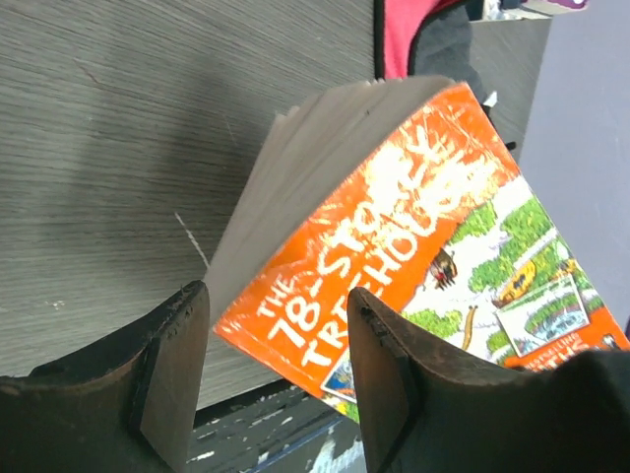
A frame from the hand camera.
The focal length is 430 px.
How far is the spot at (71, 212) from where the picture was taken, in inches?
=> Approximately 7.1 inches
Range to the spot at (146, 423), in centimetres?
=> Approximately 7.6 centimetres
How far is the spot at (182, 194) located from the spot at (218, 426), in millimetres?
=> Approximately 163 millimetres
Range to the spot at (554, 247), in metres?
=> Approximately 0.201 metres
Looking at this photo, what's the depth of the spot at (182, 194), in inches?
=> Approximately 8.9 inches
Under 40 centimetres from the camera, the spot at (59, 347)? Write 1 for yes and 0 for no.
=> 1
